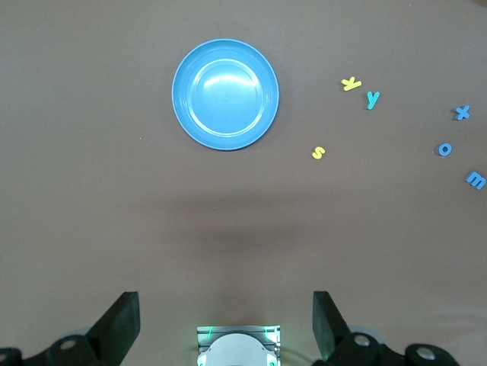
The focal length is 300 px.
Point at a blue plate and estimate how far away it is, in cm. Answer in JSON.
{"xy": [225, 88], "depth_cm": 55.5}
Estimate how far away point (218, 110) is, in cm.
56.4
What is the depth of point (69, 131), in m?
0.579
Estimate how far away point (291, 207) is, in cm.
61.5
